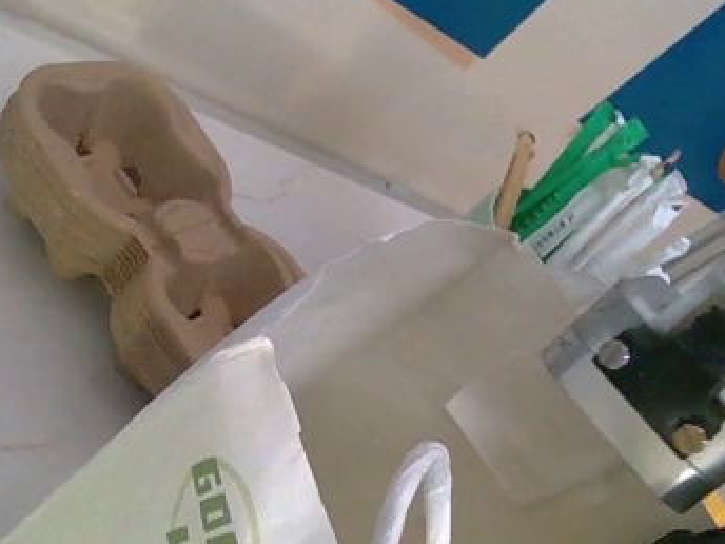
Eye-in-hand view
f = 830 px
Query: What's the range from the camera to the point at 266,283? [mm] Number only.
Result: 458
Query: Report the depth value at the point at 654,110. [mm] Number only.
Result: 755
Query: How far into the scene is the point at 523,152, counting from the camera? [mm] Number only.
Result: 494
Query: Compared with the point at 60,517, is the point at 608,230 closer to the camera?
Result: no
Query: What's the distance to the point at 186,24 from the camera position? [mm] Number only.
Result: 606
